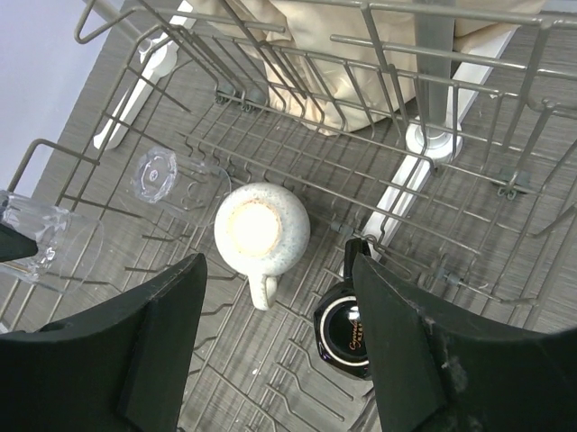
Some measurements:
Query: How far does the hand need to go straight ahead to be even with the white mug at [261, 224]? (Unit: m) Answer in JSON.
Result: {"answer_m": 0.12}
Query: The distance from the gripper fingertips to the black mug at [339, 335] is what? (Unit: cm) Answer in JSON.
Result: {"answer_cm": 12}
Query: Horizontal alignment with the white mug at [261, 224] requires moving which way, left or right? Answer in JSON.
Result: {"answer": "left"}
